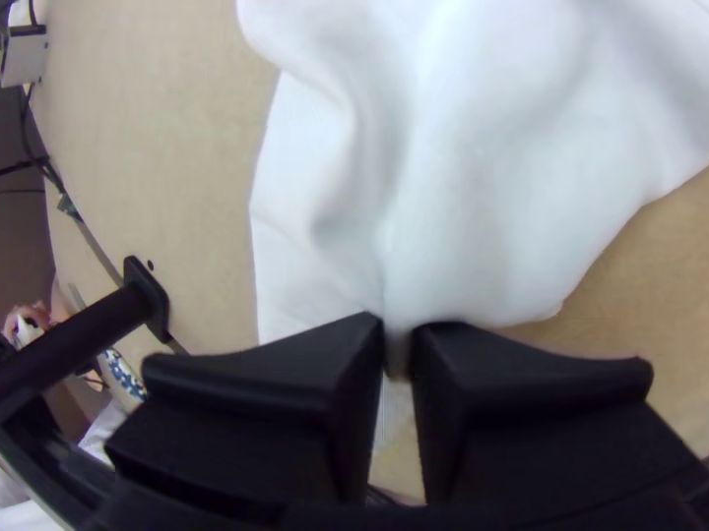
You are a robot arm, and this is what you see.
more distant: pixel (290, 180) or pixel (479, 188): Pixel (290, 180).
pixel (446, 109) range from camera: 0.08 m.
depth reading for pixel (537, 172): 0.08 m.
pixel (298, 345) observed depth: 0.07 m.
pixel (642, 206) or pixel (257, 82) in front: Pixel (642, 206).
